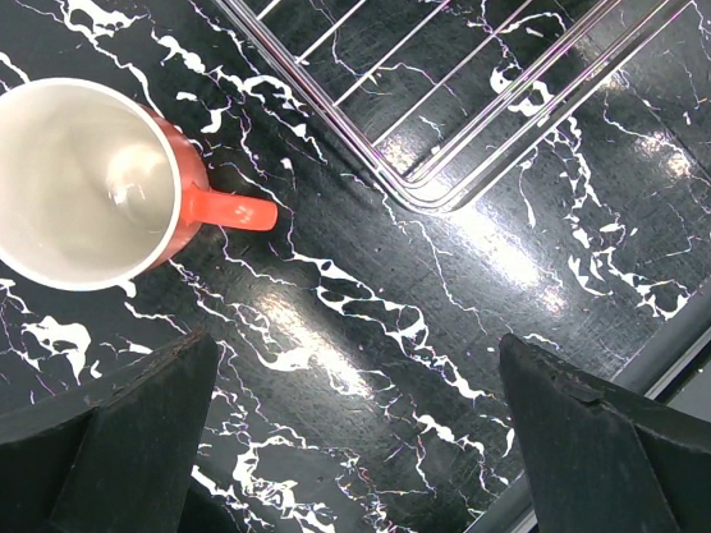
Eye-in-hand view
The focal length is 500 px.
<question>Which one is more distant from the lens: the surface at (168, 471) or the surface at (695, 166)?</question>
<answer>I think the surface at (695, 166).</answer>
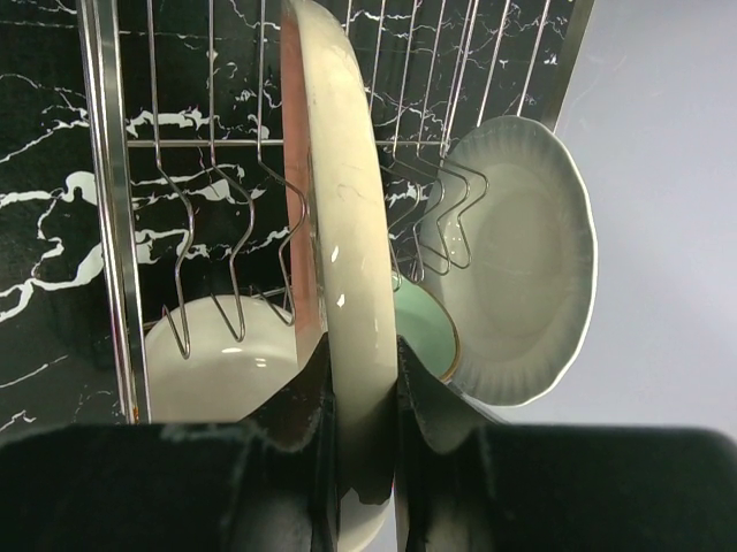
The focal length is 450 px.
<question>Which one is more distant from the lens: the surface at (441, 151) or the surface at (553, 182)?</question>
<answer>I think the surface at (441, 151).</answer>
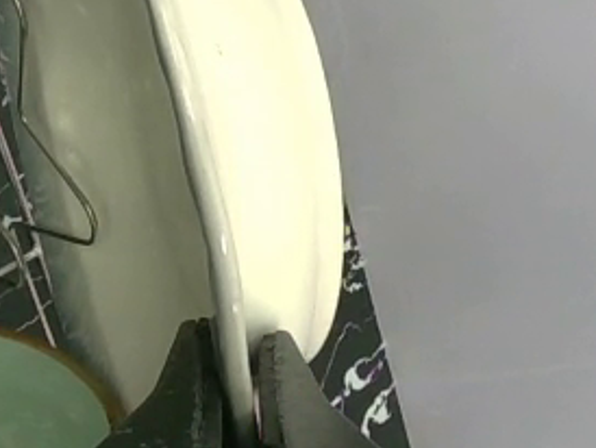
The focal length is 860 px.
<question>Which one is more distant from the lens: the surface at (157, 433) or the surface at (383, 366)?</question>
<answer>I think the surface at (383, 366).</answer>
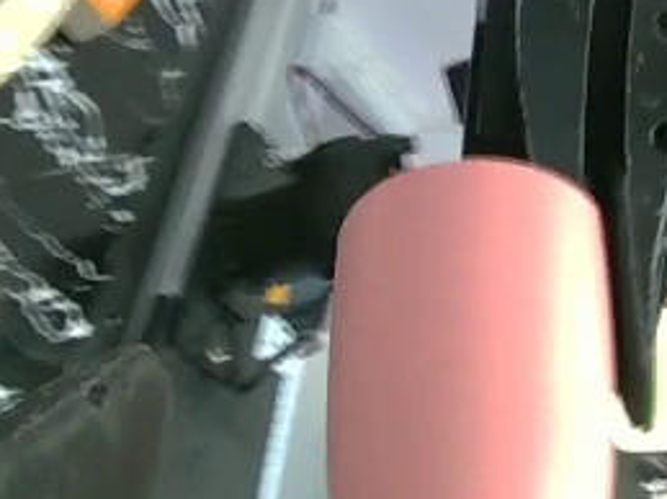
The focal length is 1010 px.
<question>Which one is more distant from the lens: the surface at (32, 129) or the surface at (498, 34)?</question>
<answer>I think the surface at (32, 129).</answer>
